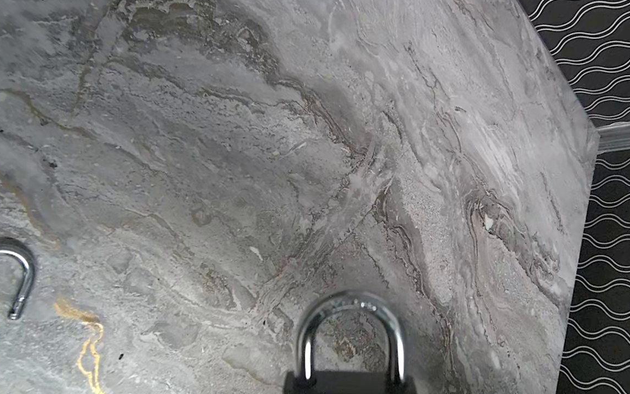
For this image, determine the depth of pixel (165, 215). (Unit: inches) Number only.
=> 10.5
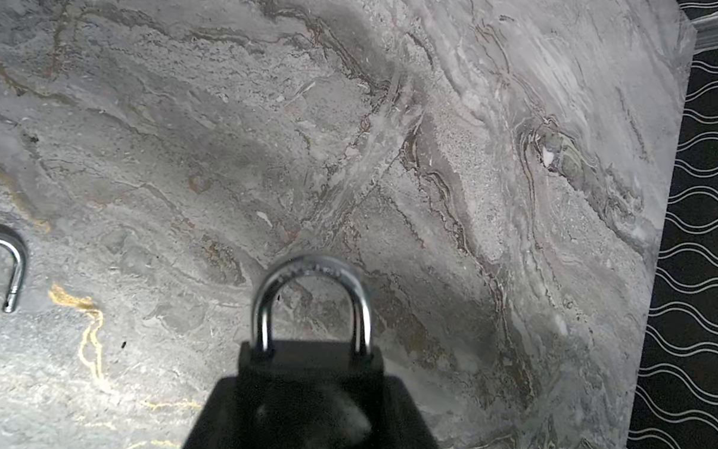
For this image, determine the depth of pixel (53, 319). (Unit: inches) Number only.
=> 8.2
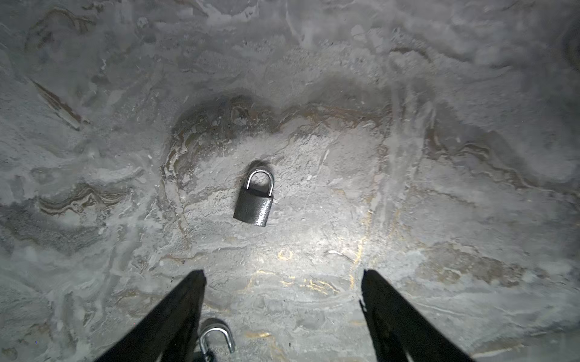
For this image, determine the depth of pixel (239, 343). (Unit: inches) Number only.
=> 8.6
